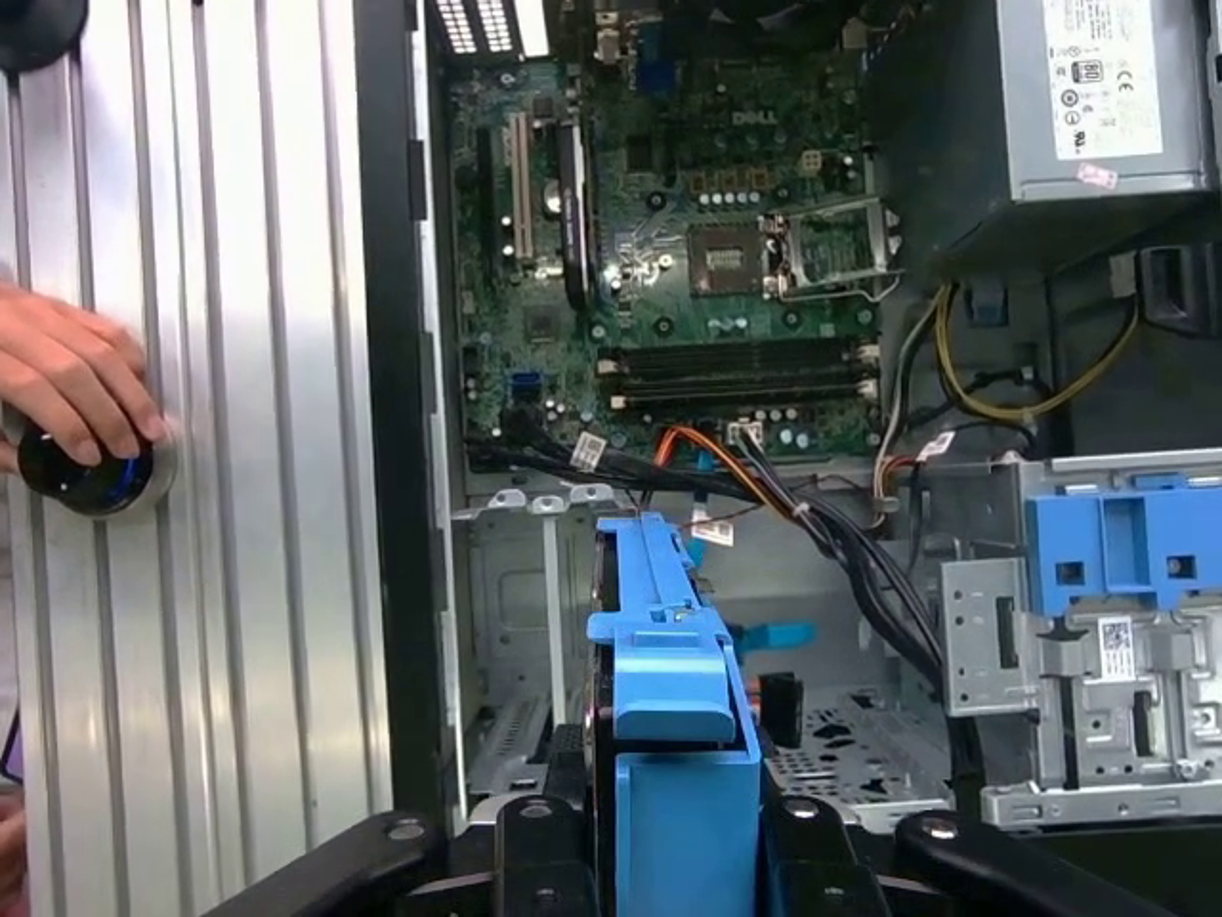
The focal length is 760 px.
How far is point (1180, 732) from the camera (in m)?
0.293
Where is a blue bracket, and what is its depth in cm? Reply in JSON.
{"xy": [1142, 543], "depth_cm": 28.6}
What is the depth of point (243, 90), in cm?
47.2
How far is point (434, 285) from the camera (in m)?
0.295
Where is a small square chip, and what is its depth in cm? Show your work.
Pixel: (722, 253)
Opposite edges: (690, 260), (760, 260)
Apparent size = 760 − 690 = 70 px
Physical size ≈ 4.1 cm
Distance from the camera = focal length × physical size / apparent size = 760 × 4.1 / 70 = 44.5 cm
